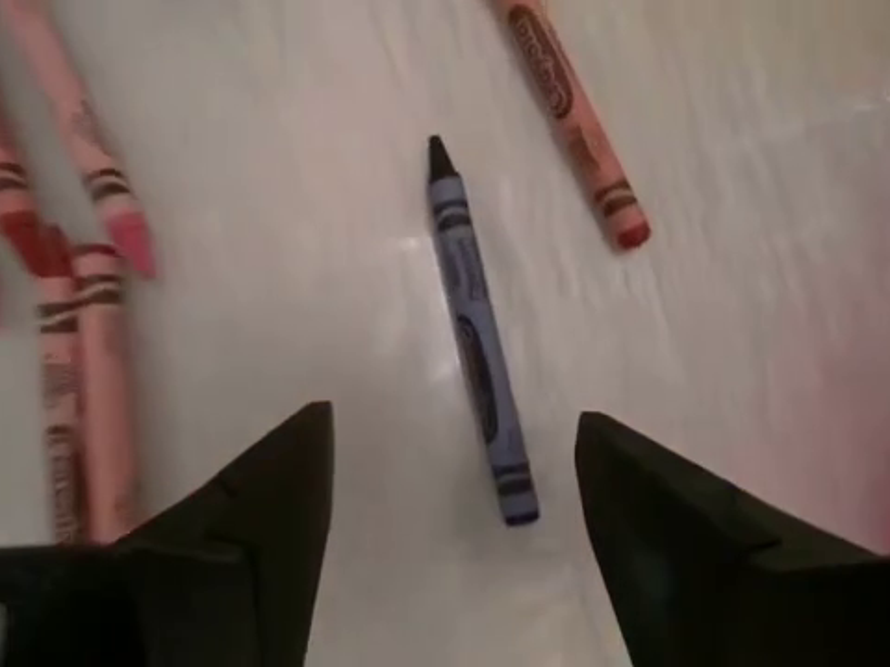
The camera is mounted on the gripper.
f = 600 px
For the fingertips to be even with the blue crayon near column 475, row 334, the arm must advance 5.0cm.
